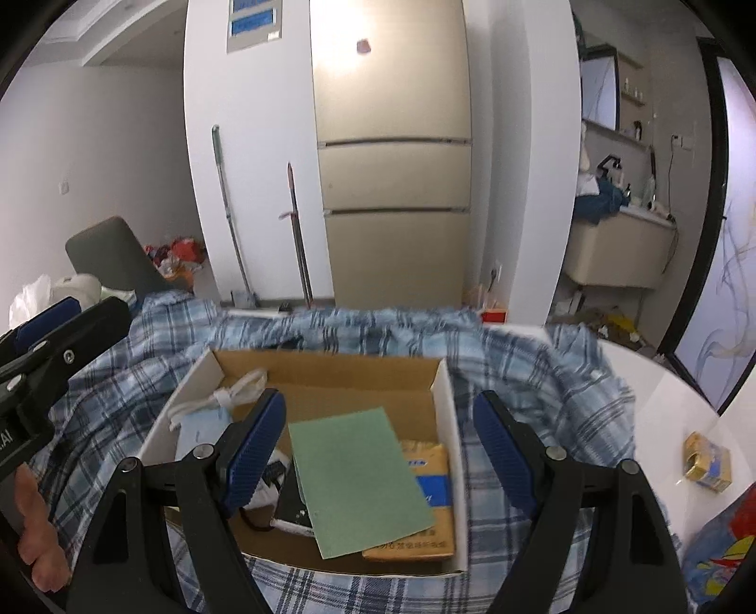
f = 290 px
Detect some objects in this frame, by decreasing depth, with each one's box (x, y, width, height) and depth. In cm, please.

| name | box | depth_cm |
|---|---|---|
| mop | [212, 125, 48, 184] | 176.5 |
| white plastic bag | [576, 172, 24, 25] | 89.6 |
| beige refrigerator | [310, 0, 162, 309] | 69.9 |
| cardboard box | [139, 350, 329, 227] | 26.9 |
| white cable | [167, 369, 100, 62] | 24.0 |
| small yellow box | [362, 441, 93, 120] | 17.8 |
| green paper sheet | [289, 408, 145, 151] | 14.9 |

